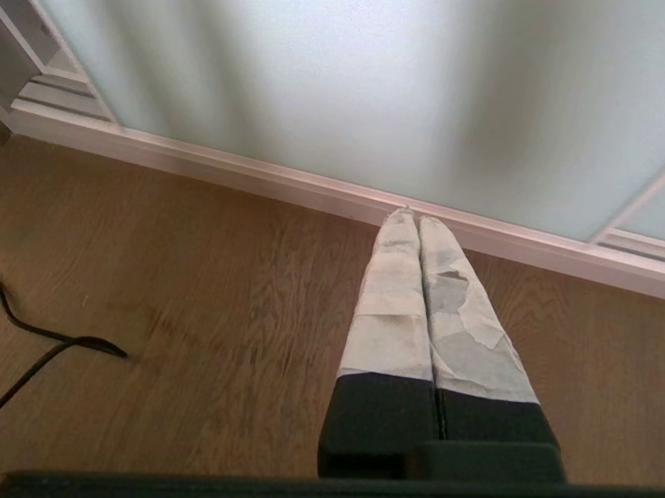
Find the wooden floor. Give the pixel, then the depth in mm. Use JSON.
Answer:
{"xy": [204, 312], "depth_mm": 744}

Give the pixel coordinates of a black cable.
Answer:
(66, 345)

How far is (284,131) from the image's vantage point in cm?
67.1

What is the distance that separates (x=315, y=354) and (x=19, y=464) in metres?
0.43

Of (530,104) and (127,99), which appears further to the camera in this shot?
(127,99)

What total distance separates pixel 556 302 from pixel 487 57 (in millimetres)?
473

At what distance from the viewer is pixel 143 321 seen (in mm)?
739

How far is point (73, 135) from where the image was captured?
84.9 centimetres

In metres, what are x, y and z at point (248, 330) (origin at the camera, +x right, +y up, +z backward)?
(-0.134, -0.131, -0.730)

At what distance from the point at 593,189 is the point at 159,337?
2.243 feet

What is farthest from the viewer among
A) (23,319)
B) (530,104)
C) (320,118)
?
(23,319)

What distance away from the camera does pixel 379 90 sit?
0.54 m

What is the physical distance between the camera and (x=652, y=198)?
55.6 cm

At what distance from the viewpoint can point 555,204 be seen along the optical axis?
622 mm

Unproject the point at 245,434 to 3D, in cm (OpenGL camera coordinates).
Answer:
(-12.7, -27.3, -66.5)

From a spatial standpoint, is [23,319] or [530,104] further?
[23,319]

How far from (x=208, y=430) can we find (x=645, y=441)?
0.68 meters

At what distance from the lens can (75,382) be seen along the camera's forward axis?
701 millimetres

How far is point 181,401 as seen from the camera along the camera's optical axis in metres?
0.69
